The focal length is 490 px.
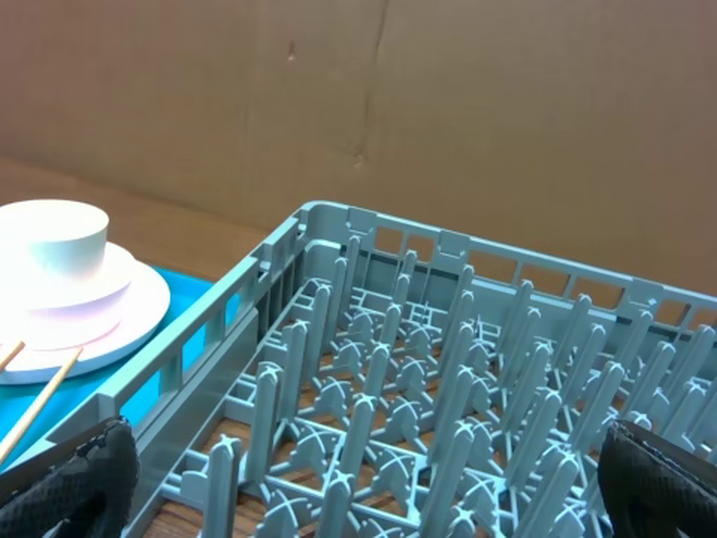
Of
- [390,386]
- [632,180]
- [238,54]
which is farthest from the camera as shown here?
[238,54]

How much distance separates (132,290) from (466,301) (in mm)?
286

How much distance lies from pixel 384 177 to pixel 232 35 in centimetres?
24.9

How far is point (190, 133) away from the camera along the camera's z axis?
2.112ft

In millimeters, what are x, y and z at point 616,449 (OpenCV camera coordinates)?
(48, 33, 89)

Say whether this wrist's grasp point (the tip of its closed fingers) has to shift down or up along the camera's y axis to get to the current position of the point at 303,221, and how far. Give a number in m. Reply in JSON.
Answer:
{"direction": "up", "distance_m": 0.079}

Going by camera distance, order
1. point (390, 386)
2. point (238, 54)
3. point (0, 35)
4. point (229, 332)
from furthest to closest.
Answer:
1. point (0, 35)
2. point (238, 54)
3. point (390, 386)
4. point (229, 332)

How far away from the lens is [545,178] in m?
0.541

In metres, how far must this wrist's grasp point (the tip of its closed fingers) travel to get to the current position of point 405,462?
0.233

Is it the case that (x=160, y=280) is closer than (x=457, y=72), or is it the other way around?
(x=160, y=280)

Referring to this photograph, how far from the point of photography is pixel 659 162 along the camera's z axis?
504 mm

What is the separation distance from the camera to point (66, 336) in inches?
13.46

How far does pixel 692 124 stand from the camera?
1.586 feet

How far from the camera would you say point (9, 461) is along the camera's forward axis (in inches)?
10.98

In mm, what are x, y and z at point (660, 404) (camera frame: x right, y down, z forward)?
(238, 106, 374)

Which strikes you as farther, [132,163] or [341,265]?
[132,163]

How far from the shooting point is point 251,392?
35.8 cm

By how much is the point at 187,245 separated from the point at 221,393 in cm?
30.1

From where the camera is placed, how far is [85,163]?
0.709 metres

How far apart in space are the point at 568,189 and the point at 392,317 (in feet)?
0.914

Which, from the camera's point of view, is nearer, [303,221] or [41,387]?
[41,387]

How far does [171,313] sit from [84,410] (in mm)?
245

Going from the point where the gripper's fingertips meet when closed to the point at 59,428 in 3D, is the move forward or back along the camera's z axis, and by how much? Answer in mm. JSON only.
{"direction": "forward", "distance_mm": 95}

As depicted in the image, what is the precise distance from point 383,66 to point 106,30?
14.52 inches

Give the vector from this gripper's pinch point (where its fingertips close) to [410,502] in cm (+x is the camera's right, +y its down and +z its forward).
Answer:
(2.9, 10.4, 19.2)

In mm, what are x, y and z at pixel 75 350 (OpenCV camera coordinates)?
(-196, 56, 337)

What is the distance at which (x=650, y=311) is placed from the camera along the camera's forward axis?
1.466 ft
